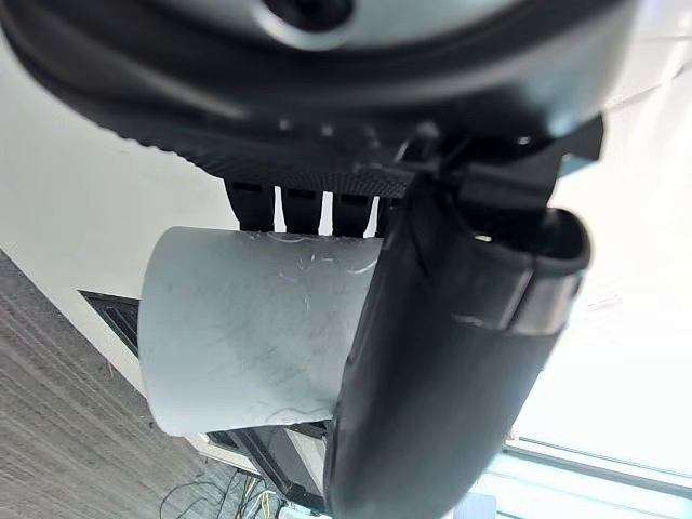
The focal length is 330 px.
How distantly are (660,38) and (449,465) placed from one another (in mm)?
297

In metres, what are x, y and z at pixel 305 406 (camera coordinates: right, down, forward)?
(-0.017, 0.040, 0.099)

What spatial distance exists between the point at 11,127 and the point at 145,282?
0.454 m

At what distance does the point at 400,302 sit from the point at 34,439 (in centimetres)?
93.8

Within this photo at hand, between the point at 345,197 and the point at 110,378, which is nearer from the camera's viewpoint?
the point at 345,197

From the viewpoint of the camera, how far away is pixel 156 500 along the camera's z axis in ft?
3.001

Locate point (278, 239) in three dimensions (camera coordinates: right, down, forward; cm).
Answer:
(-2.9, -1.1, 11.4)

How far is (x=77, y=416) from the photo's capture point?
2.344ft

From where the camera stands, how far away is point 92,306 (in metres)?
0.600

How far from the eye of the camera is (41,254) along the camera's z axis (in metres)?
0.537

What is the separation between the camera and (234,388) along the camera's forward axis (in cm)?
9.8

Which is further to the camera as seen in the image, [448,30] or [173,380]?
[173,380]

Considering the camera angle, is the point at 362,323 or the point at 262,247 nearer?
the point at 362,323

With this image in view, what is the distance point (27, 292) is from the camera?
0.614 m

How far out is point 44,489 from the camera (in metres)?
0.664

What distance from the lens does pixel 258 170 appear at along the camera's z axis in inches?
3.57

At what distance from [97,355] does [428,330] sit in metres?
0.938
